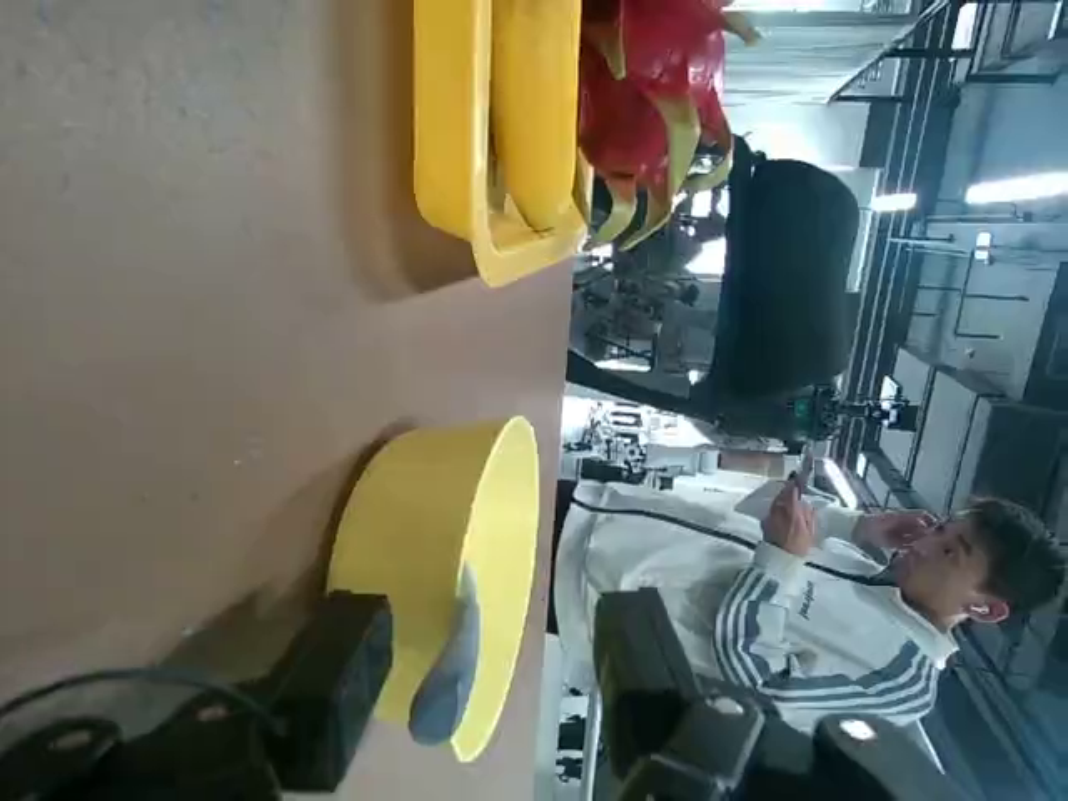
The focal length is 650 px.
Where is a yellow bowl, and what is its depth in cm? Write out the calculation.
Pixel: (446, 499)
Endpoints: (402, 723), (458, 428)
Size in pixels = sqrt((458 - 402)^2 + (723 - 428)^2) = 300 px
Actual size: about 9.3 cm
Depth = focal length * actual size / size in pixels = 650 * 9.3 / 300 = 20.2 cm
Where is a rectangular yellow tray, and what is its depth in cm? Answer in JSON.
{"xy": [454, 29], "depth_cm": 20.0}
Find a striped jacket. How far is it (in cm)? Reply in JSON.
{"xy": [813, 633], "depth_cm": 113.4}
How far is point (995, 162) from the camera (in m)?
5.24
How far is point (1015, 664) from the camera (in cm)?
413.7
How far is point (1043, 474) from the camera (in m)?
4.49
